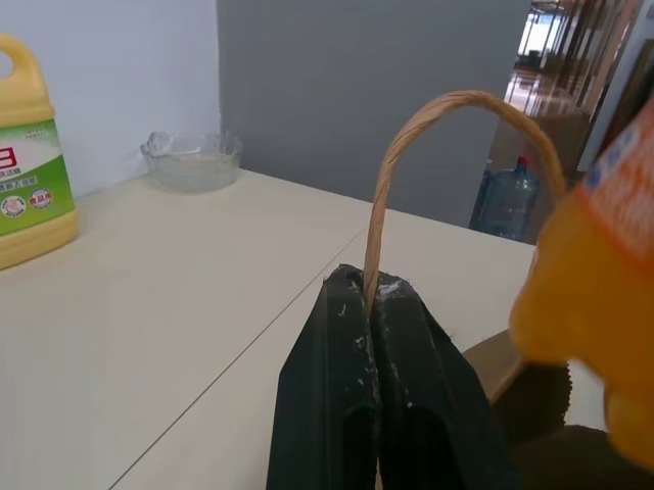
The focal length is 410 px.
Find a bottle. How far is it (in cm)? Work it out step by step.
Position in the image: (37, 206)
Endpoints: (38, 66), (38, 254)
Size in the image = 254 − 66 = 188 px
Physical size ≈ 20.4 cm
Depth = focal length × physical size / size in the image = 410 × 20.4 / 188 = 44.5 cm
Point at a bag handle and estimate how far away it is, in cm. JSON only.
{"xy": [448, 102], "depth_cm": 8.6}
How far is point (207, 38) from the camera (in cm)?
73.5
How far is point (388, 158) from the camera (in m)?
0.092
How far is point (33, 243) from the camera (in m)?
0.448
